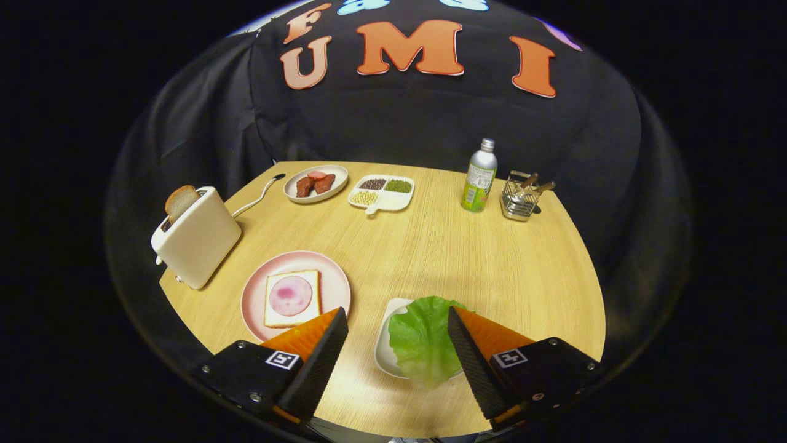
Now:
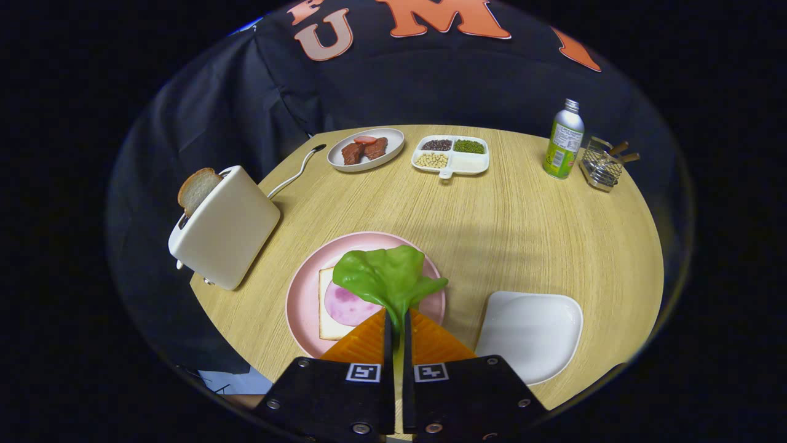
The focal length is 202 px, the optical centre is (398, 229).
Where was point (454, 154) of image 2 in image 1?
[383, 193]
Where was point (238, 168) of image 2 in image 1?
[212, 190]
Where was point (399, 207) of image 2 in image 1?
[332, 234]
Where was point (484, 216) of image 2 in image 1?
[395, 245]
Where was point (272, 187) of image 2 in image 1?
[237, 208]
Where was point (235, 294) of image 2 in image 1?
[200, 293]
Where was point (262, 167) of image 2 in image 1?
[229, 184]
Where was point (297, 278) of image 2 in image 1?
[249, 283]
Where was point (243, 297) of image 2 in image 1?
[207, 296]
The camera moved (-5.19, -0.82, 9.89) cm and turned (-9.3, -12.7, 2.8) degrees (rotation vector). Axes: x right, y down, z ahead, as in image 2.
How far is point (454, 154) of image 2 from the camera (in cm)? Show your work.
Match in image 1: (383, 193)
Lens distortion: too large to triangulate
Depth by eye ≈ 38.5 cm
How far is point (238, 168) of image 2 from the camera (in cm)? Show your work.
Match in image 1: (212, 190)
Lens distortion: too large to triangulate
Depth by eye ≈ 26.2 cm
